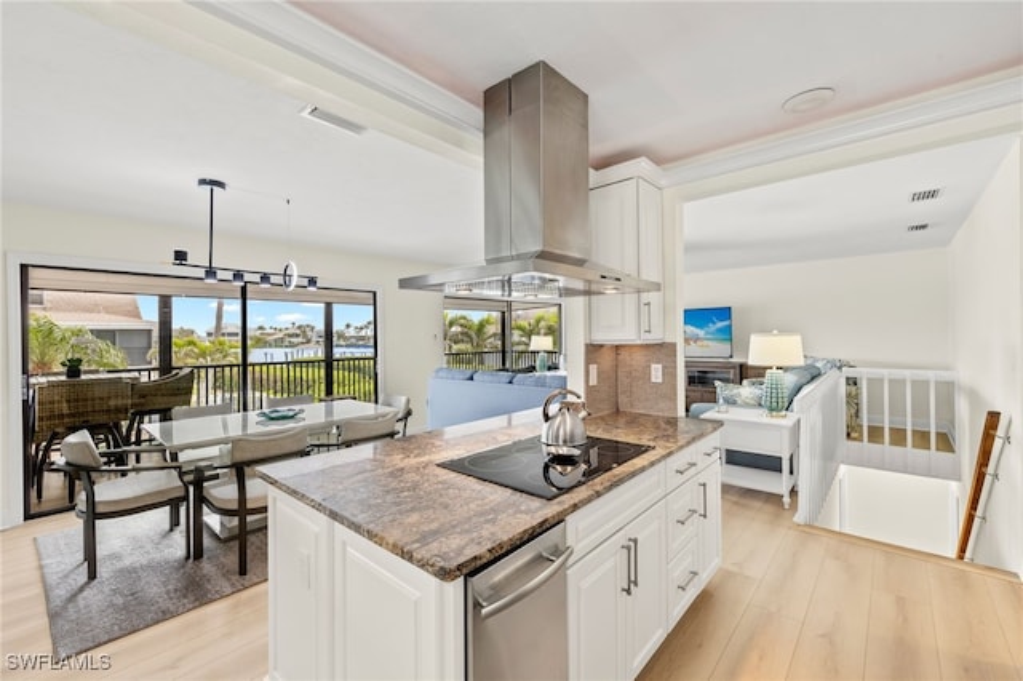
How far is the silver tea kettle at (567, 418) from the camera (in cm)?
185.8
